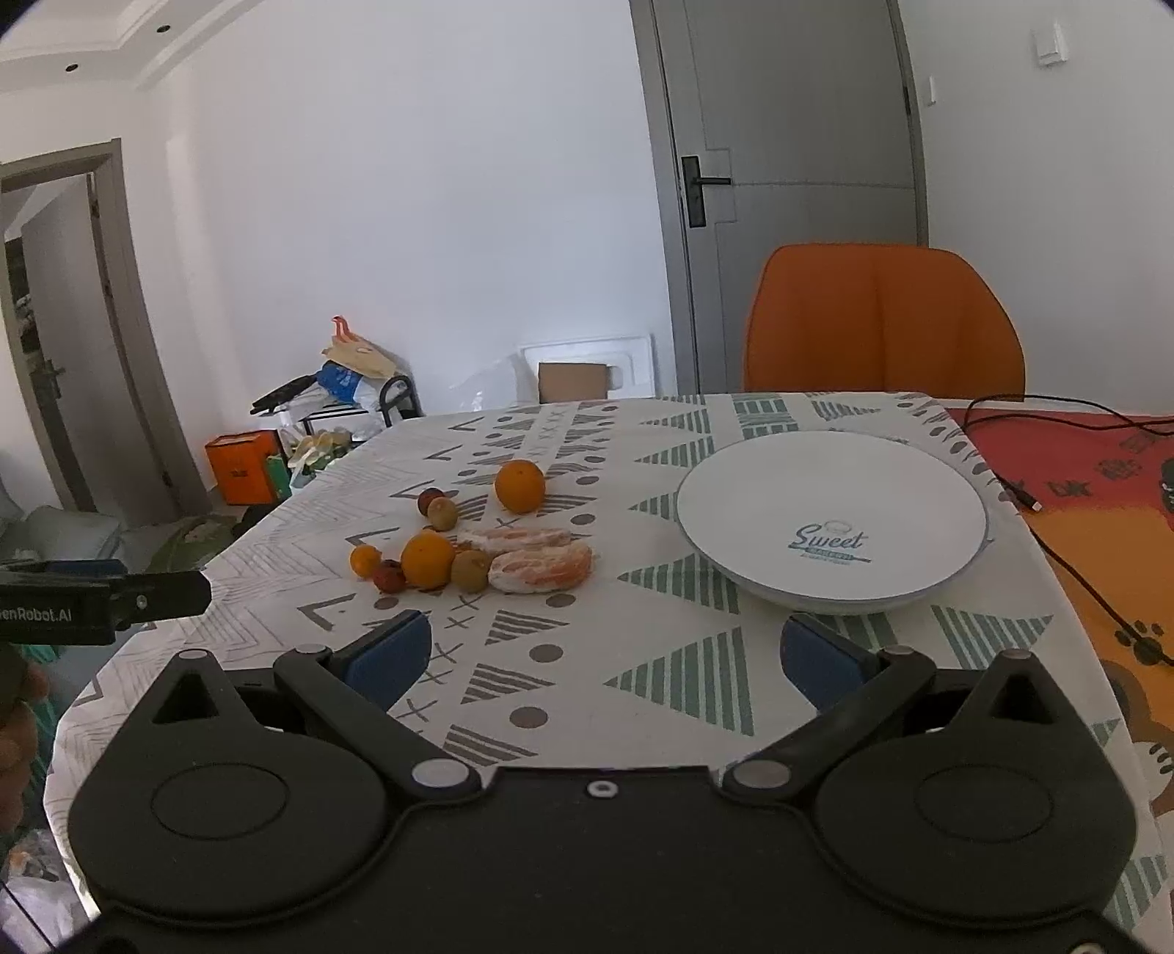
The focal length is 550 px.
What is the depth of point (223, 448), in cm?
219.9
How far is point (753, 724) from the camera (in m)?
0.235
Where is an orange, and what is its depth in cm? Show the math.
Location: (519, 485)
Opposite edges: (520, 459), (520, 514)
Apparent size = 514 − 459 = 55 px
Physical size ≈ 4.4 cm
Distance = focal length × physical size / apparent size = 550 × 4.4 / 55 = 44.0 cm
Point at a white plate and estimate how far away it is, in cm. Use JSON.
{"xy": [821, 521], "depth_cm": 36.7}
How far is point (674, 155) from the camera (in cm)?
149.6
